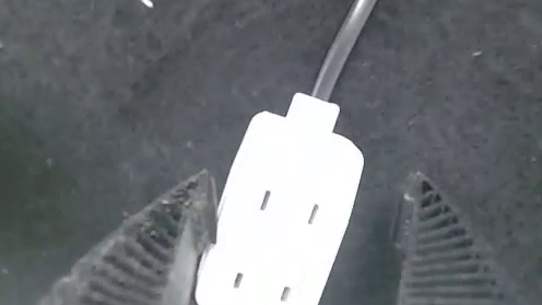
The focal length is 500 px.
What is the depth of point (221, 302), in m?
0.117
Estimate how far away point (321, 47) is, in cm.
12.6
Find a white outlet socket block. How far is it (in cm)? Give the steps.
Pixel: (283, 219)
Edges: (223, 192), (344, 231)
Apparent size = √((344 - 223)² + (231 - 192)²) = 127 px
Real size ≈ 2.9 cm
Distance from the camera = focal length · real size / apparent size = 500 · 2.9 / 127 = 11.4 cm
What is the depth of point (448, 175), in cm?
13.1
